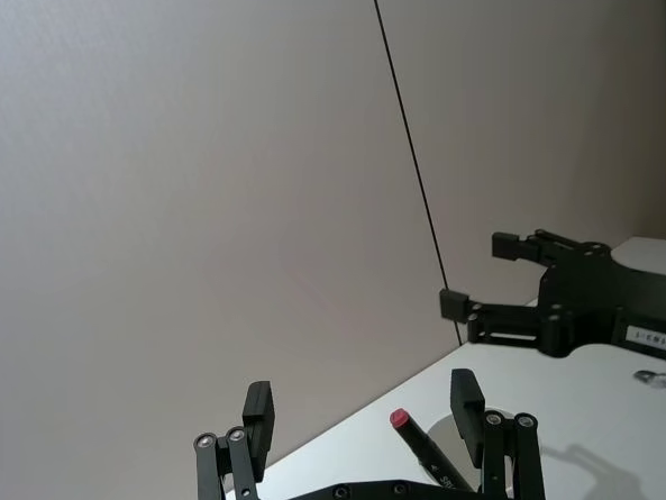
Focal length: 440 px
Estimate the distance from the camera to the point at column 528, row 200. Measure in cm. 64.2
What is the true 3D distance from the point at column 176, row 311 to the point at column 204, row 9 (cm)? 29.3
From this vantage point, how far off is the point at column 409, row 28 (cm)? 51.9
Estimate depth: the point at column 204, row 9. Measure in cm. 42.0
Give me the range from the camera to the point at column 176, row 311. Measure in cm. 44.1
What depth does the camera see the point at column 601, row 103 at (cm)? 68.5
